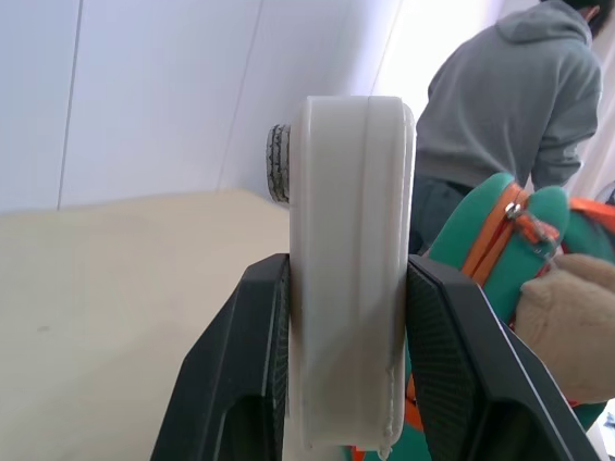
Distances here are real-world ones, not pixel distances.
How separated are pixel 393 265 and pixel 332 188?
2.0cm

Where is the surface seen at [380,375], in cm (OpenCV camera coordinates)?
(1.6, 3.1, 9.1)

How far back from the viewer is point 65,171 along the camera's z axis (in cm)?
64.7

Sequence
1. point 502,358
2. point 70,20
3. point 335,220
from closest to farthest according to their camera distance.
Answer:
point 502,358
point 335,220
point 70,20

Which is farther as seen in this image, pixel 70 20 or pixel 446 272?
pixel 70 20

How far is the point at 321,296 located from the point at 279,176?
0.093 feet

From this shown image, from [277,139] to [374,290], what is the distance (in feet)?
0.129

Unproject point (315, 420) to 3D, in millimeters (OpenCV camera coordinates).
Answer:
(2, 43, 96)

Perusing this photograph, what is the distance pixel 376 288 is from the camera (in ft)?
0.286

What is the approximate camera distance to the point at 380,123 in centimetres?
8.7

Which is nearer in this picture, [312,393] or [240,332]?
[240,332]

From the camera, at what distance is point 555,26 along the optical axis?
98.4cm

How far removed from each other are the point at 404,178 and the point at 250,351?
0.152ft

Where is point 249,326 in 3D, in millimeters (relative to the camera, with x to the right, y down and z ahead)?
(-9, 15, 68)

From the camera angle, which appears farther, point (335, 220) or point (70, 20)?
point (70, 20)

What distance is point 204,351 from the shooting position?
65 millimetres

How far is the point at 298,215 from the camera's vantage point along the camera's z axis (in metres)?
0.088

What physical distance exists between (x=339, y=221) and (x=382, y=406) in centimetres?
4.3

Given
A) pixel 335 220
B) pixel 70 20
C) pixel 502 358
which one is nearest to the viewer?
pixel 502 358

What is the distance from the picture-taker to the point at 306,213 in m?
0.087

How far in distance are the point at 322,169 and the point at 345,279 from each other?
0.023 metres

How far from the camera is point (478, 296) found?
72mm

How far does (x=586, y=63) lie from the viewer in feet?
3.187
